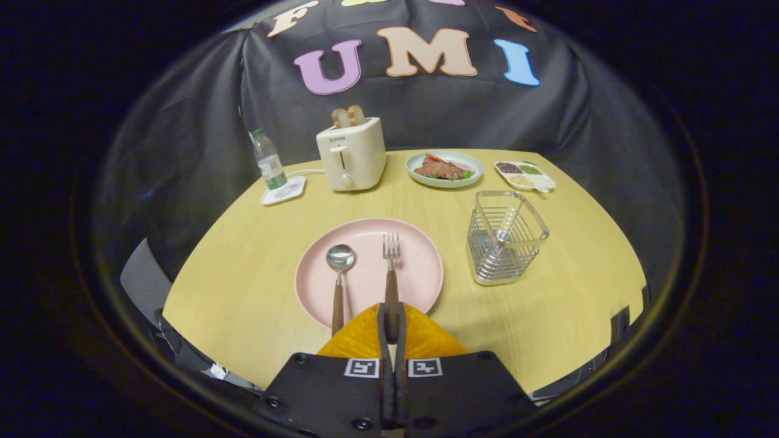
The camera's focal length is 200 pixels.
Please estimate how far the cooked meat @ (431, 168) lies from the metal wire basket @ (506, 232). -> 275 mm
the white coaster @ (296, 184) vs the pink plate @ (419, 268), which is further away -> the white coaster
